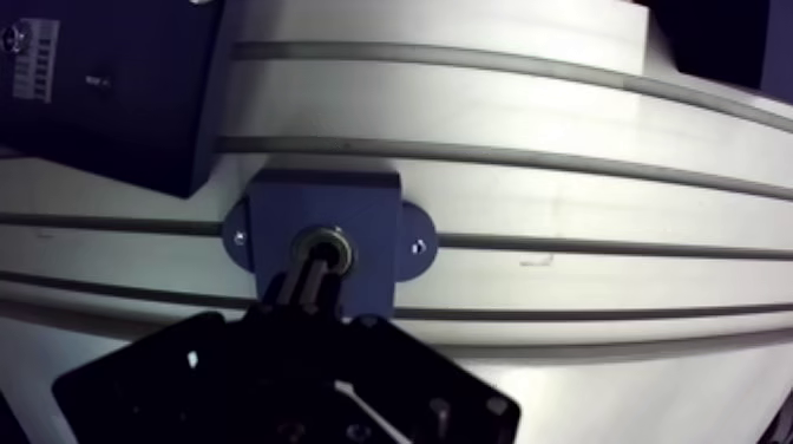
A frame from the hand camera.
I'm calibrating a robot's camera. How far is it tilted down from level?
~67°
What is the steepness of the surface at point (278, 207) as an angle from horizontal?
~2°
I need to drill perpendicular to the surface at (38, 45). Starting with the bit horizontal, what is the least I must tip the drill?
~89°
